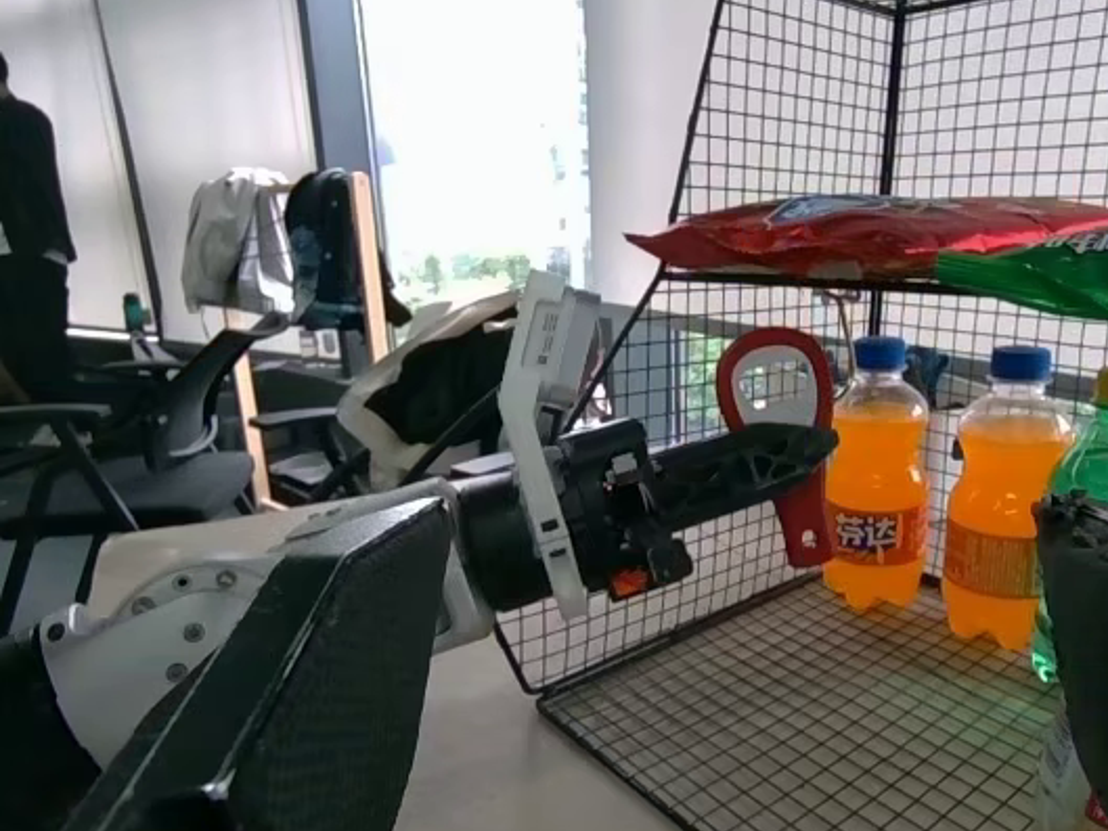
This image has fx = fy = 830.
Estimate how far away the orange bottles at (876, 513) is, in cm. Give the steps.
Physical size ≈ 15.5 cm
Edges: (874, 608), (880, 338)
Size in the image = √((880 − 874)² + (608 − 338)²) = 270 px
Distance = focal length × physical size ÷ size in the image = 830 × 15.5 ÷ 270 = 47.6 cm
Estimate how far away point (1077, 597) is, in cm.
8.9
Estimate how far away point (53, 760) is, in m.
0.24
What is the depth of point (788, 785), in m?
0.34
